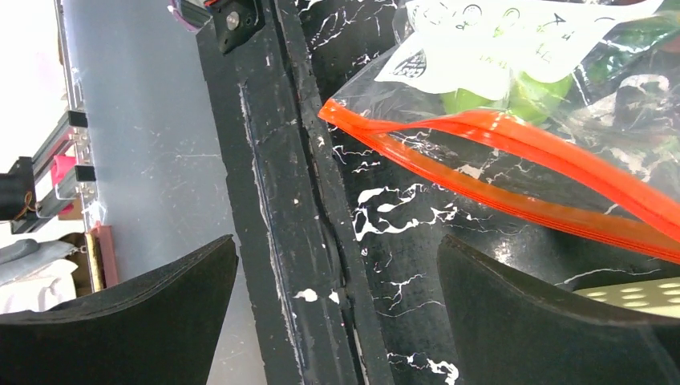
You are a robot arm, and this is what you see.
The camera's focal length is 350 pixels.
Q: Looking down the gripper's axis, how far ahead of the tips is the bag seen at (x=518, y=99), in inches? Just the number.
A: 1.3
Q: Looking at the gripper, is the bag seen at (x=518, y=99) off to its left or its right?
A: right
